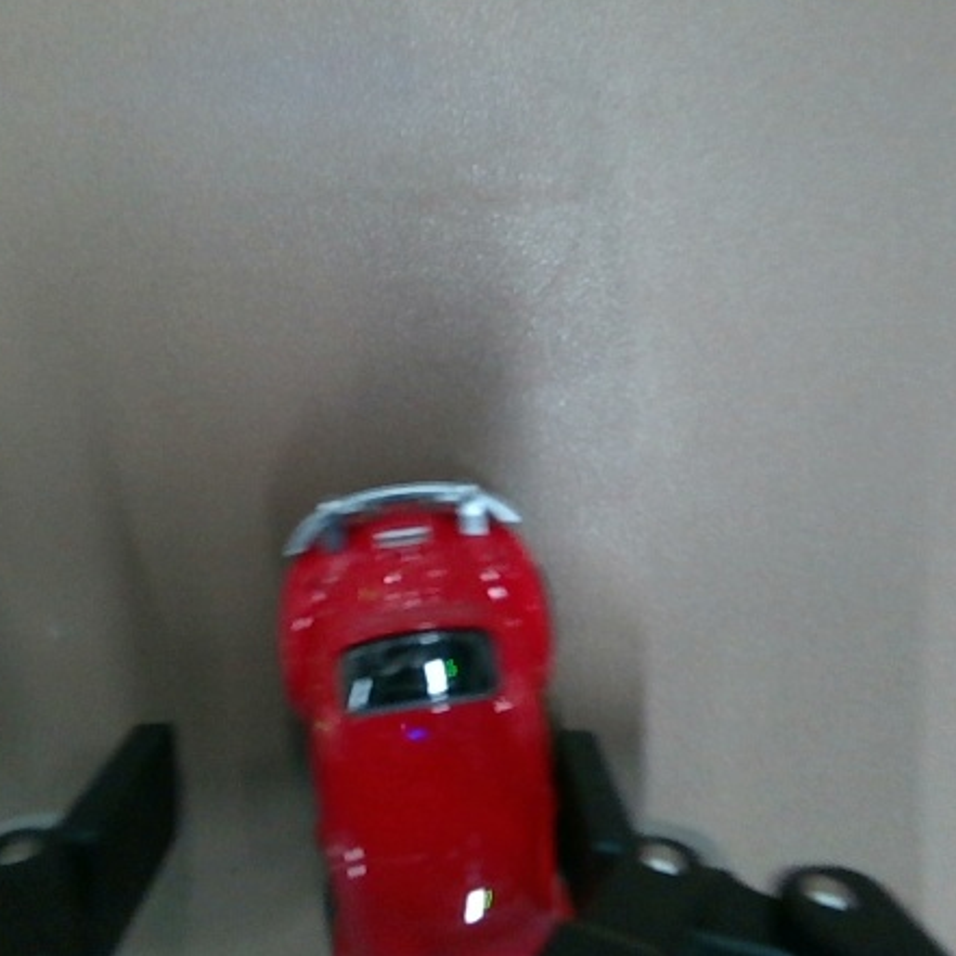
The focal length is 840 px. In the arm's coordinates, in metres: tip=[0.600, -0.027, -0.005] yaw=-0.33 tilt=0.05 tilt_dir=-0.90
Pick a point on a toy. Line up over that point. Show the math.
Toy: pixel (421, 761)
Spot straight below the gripper: (368, 766)
Gap right in the image ≈ 0.009 m
Gap up in the image ≈ 0.020 m
Image right, in the arm's axes = (cos(yaw), sin(yaw)) = (cos(-0.33), sin(-0.33)) = (0.946, -0.324)
Image up, in the arm's axes = (-sin(yaw), cos(yaw)) = (0.324, 0.946)
Move = gap right × image right + gap up × image up = 0.009 × (0.946, -0.324) + 0.020 × (0.324, 0.946) = (0.015, 0.016) m
New position = tip + move = (0.600, -0.027) + (0.015, 0.016) = (0.615, -0.011) m
Length of the move = √(0.015² + 0.016²) = 0.022 m
Lined up already (within 0.02 m)? 0.022 ≥ 0.02, so no
